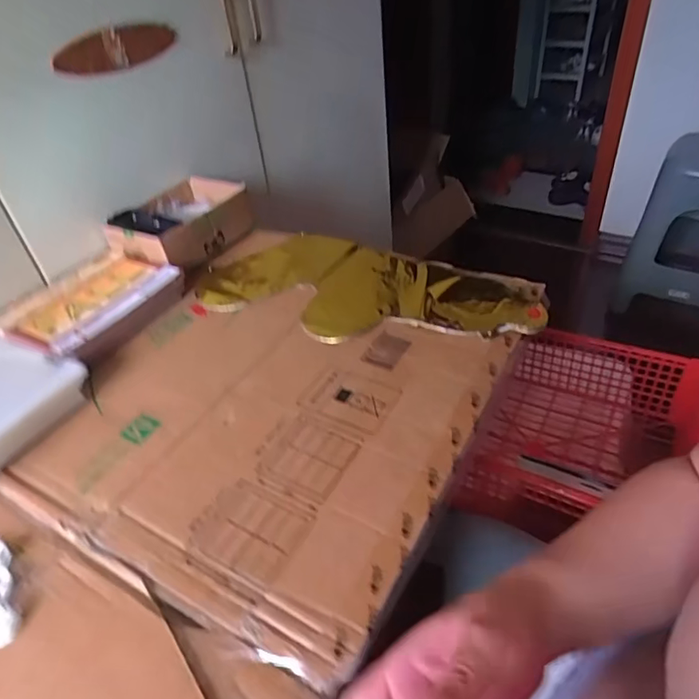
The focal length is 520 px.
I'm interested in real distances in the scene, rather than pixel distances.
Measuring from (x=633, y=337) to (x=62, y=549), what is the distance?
2.085 metres

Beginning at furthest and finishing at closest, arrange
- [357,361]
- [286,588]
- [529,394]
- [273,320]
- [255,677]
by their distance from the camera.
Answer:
[529,394] > [273,320] > [357,361] > [286,588] > [255,677]

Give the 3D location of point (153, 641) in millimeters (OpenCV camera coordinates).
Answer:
(-140, 208, 373)

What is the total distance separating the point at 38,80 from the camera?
0.821 m

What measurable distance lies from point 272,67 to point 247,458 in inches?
31.59

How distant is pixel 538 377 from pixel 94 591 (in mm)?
931

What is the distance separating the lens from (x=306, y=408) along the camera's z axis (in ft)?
1.757

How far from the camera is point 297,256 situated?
800 millimetres

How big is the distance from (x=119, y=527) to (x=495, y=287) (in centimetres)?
50.5

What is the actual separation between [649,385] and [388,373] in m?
0.675

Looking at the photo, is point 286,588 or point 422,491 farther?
point 422,491

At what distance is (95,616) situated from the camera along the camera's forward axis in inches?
15.31

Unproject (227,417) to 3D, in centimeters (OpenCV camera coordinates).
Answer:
(-12.5, 7.0, 53.5)

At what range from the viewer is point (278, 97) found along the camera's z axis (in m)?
1.089

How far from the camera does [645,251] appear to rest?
1.917 metres

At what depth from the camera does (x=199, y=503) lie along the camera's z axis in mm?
457

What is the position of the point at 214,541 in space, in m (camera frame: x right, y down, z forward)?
(-0.111, 0.158, 0.430)

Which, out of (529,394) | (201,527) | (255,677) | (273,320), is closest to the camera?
(255,677)

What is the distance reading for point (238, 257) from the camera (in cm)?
81.6

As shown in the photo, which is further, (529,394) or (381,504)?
(529,394)

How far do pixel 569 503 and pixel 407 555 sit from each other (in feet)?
1.443

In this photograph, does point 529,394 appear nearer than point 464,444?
No

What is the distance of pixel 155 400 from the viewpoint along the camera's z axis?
0.560 m
